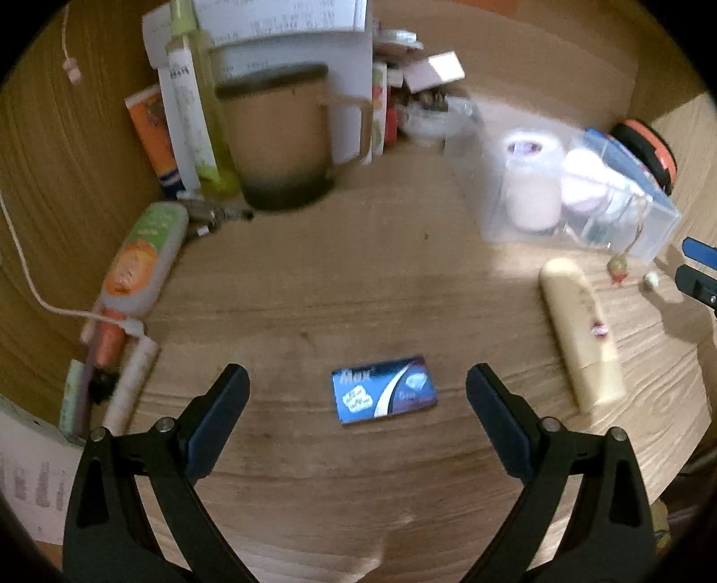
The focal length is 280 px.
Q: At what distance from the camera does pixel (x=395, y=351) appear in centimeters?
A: 14.4
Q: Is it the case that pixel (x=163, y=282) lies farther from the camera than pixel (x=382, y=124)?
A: no
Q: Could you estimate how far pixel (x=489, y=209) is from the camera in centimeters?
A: 17.7
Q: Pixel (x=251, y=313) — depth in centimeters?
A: 16.0
